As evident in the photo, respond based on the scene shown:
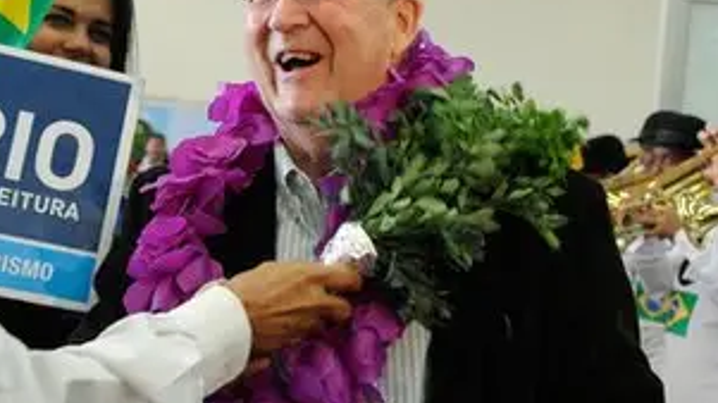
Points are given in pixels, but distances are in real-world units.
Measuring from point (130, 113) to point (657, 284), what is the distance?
153 inches

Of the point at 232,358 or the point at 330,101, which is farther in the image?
the point at 330,101

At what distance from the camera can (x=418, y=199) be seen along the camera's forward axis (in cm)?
195

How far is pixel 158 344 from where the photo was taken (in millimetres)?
1606

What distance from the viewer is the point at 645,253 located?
18.7 feet

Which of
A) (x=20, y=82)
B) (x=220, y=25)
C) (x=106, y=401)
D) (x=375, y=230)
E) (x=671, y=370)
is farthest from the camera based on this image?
(x=220, y=25)

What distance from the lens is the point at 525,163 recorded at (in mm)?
2031

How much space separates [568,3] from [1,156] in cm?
929

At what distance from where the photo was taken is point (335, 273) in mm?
1932

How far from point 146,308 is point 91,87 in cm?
50

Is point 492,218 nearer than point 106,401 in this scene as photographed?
No

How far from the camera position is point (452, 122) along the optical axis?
2043mm

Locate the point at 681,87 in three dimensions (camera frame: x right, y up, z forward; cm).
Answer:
(150, 53, 617)

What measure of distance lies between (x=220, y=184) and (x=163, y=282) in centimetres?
20

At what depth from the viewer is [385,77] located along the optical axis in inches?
87.3

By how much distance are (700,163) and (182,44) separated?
256 inches

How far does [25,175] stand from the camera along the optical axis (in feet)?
7.72

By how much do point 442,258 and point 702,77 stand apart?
4.44 metres

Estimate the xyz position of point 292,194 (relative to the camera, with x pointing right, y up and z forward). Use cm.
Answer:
(-11, 1, 223)

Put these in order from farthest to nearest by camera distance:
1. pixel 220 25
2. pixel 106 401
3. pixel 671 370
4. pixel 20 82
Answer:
pixel 220 25, pixel 671 370, pixel 20 82, pixel 106 401

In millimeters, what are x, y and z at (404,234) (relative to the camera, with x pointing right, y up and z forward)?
(67, -49, 1949)

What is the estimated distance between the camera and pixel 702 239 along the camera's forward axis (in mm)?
5050

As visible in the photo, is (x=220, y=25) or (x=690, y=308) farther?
(x=220, y=25)
